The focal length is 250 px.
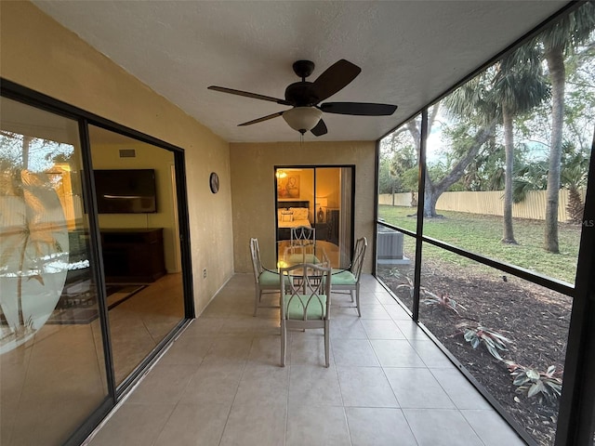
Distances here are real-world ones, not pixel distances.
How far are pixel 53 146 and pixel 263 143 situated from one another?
10.2 ft

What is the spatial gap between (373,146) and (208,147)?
263 centimetres

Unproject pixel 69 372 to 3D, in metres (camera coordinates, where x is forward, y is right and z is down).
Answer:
(1.45, -1.35, 0.88)

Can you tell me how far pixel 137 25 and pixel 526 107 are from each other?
2390mm

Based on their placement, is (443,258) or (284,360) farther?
(443,258)

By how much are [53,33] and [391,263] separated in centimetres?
423

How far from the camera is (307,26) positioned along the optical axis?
1.32 meters

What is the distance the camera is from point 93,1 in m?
1.13

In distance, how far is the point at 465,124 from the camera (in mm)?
2248

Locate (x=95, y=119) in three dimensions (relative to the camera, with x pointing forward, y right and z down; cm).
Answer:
(151, -125, -64)

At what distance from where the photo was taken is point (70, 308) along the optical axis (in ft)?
4.78

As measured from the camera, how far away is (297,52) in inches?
61.2

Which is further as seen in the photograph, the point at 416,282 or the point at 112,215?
the point at 112,215

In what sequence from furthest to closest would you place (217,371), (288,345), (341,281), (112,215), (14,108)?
(112,215) > (341,281) > (288,345) > (217,371) > (14,108)

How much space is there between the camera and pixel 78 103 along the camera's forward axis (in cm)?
139

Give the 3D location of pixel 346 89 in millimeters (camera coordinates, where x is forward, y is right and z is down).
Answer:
(2121, 422, -1155)

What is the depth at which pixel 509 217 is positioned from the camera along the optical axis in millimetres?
1734

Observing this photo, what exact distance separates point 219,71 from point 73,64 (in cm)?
82

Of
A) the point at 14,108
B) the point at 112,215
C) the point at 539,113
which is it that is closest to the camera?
the point at 14,108

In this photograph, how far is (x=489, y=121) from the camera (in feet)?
6.47

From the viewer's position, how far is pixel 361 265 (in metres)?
2.82

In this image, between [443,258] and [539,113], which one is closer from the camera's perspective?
[539,113]

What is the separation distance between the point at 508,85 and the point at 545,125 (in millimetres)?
488
